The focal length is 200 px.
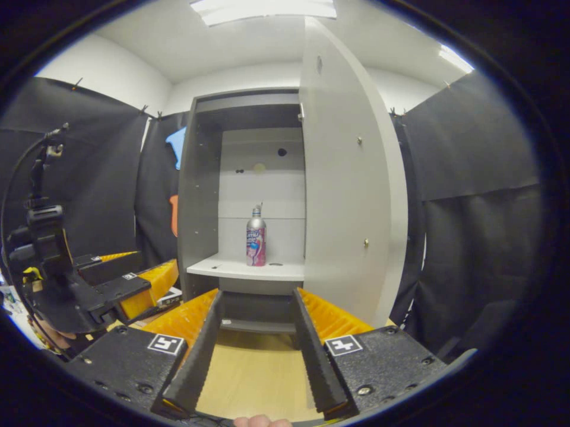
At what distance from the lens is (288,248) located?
2.497 ft

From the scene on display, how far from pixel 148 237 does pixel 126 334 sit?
1.20 metres

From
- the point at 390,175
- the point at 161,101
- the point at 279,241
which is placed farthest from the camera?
the point at 161,101

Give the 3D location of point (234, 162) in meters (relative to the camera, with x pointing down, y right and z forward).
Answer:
(-0.251, -0.214, 0.776)

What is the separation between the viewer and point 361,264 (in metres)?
0.15

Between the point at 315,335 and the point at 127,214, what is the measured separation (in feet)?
4.18

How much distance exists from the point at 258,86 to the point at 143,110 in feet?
3.06

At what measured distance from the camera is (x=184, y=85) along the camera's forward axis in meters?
1.22

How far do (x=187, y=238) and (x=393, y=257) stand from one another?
545mm

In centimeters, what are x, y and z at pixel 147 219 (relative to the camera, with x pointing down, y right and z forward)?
(3.6, -84.8, 96.4)

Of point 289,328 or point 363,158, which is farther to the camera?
point 289,328

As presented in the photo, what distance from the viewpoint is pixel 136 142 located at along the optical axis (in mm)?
916

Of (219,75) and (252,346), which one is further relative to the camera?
(219,75)

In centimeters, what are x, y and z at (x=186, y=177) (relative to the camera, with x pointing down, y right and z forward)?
(-12.5, -28.6, 49.7)

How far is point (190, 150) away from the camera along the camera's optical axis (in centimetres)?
51.1

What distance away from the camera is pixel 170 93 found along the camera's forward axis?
1200 millimetres

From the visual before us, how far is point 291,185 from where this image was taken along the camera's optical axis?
768mm

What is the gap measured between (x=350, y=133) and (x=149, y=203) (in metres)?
1.21

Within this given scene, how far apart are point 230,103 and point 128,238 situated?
1060mm

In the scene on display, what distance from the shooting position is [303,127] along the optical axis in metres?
0.50

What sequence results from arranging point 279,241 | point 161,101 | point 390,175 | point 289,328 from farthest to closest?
point 161,101, point 279,241, point 289,328, point 390,175

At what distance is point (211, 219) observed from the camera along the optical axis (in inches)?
27.27
